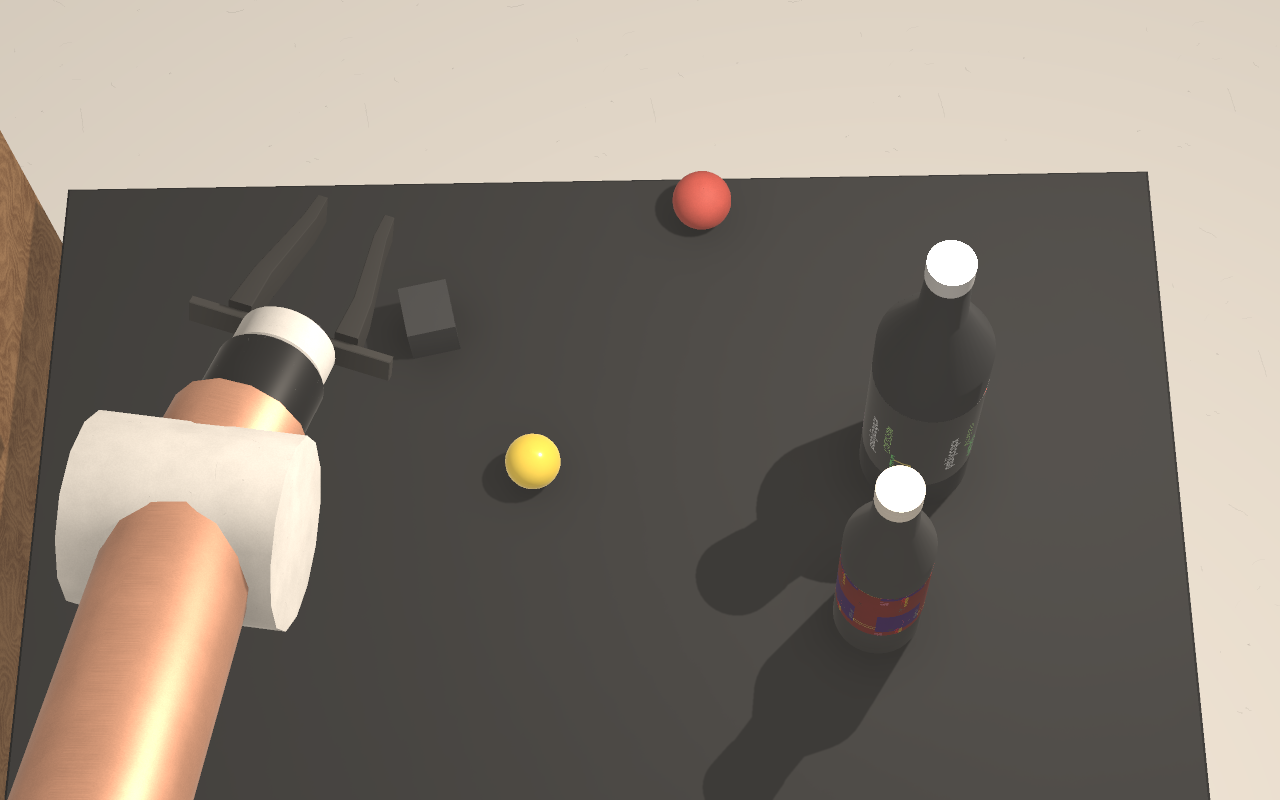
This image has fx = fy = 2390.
Taking depth into account, the block at (x=429, y=319) and the point at (x=859, y=611) are 0.4 meters apart.
The camera sees the block at (x=429, y=319) at a depth of 1.7 meters.
From the camera's viewpoint, the farther of the point at (x=179, y=716) and the bottle at (x=885, y=565) is the bottle at (x=885, y=565).
The estimated depth of the point at (x=939, y=477) from the camera is 1.6 meters.
Straight-line distance, the point at (x=4, y=773) to the ball at (x=701, y=200): 0.6 meters.
